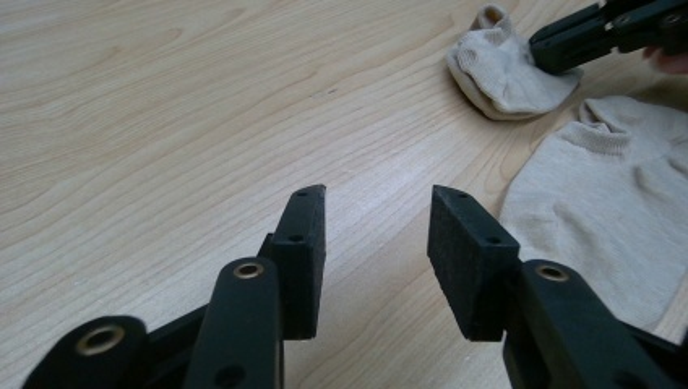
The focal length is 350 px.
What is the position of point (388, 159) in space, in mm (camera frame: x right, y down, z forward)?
(24, -19, 192)

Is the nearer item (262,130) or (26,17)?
(262,130)

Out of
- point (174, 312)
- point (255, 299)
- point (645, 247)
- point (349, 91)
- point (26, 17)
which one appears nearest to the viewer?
point (255, 299)

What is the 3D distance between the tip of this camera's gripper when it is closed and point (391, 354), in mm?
59

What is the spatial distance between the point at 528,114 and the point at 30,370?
0.26 meters

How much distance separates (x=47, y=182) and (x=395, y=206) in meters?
0.17

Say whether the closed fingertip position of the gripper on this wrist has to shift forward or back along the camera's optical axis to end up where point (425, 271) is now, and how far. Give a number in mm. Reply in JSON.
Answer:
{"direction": "forward", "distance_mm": 43}

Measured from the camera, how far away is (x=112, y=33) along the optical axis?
0.793 ft

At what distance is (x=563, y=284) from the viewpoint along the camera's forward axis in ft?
0.21

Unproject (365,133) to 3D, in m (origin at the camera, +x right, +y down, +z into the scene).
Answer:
(0.012, -0.035, 0.202)

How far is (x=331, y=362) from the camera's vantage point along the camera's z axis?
133mm

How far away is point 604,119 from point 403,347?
0.587 ft

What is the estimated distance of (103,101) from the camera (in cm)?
20.4

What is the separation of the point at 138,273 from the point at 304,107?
0.405 ft

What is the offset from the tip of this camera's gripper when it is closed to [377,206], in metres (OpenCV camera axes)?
(0.007, -0.002, 0.061)

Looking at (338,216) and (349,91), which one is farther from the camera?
(349,91)

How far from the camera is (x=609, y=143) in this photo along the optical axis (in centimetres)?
19.5

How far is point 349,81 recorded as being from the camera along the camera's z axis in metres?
0.23

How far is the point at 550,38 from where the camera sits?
22.3 cm

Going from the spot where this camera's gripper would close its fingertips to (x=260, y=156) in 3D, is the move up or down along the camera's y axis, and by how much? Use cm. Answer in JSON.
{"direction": "up", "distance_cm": 2.8}

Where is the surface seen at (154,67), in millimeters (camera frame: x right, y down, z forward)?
(-121, -82, 224)

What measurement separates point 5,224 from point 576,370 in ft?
0.70

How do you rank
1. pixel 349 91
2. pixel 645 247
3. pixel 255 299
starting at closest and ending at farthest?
pixel 255 299, pixel 645 247, pixel 349 91

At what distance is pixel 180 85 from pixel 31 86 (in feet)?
0.28

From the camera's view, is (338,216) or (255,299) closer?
(255,299)

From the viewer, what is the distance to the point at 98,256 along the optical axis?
0.496ft

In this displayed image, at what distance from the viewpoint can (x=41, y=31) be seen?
9.35 inches
